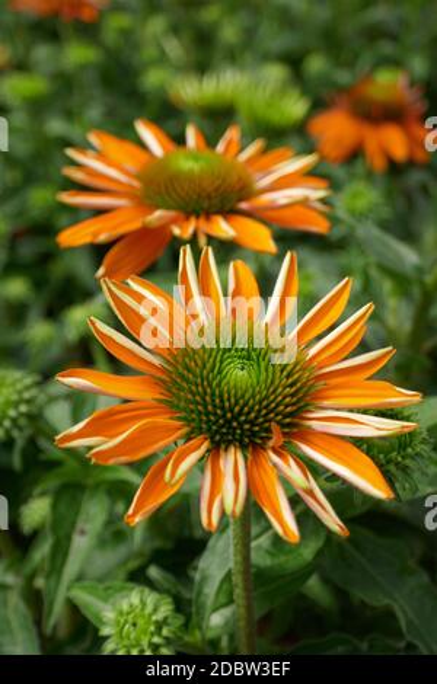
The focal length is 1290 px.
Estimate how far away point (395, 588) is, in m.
0.36
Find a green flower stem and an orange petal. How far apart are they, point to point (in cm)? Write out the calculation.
Green flower stem: pixel (242, 581), depth ≈ 31.6 cm
Orange petal: pixel (353, 424), depth ≈ 29.4 cm
Difference in the image plane ≈ 4.7 cm
Depth difference = 31.6 − 29.4 = 2.2 cm
Total distance = √(difference in the image plane² + depth difference²) = √(4.7² + 2.2²) = 5.2 cm
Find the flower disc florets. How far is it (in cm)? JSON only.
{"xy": [238, 392], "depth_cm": 30.2}
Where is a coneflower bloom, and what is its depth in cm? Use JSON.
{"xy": [238, 395], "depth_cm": 30.2}
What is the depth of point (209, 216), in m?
0.39
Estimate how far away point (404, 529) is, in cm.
41.2
